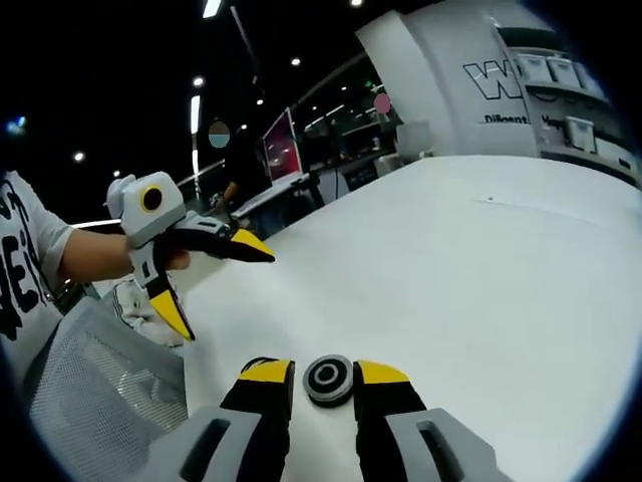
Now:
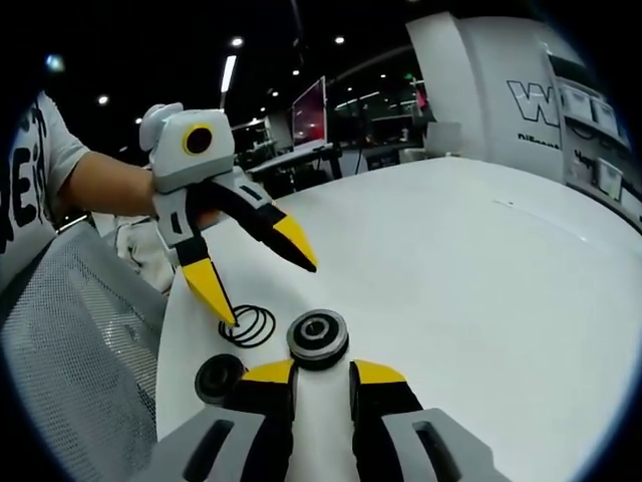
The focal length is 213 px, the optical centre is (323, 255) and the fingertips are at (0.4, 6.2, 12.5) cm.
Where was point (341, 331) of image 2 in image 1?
[349, 372]
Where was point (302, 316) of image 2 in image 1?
[313, 363]
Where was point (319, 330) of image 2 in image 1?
[330, 375]
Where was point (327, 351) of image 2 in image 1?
[338, 392]
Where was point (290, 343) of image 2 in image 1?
[306, 387]
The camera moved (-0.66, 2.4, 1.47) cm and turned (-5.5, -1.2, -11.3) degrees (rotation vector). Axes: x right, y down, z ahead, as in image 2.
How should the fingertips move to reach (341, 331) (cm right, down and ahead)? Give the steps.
Match in image 1: (349, 372)
Lens distortion: too large to triangulate
Estimated depth: about 13.2 cm
Right of the camera: about 1.2 cm
Down from the camera: about 5.0 cm
From the fingertips = (right, down, depth) - fingertips = (1.2, 5.0, 13.2) - (0.4, 6.2, 12.5) = (0.8, -1.2, 0.7) cm
Between the fingers? maybe
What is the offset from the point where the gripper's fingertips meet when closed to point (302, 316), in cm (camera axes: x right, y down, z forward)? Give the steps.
Match in image 1: (313, 363)
Lens distortion: too large to triangulate
Estimated depth: about 15.1 cm
Right of the camera: about -1.5 cm
Down from the camera: about 4.5 cm
From the fingertips = (right, down, depth) - fingertips = (-1.5, 4.5, 15.1) - (0.4, 6.2, 12.5) = (-1.9, -1.7, 2.6) cm
Between the fingers? no
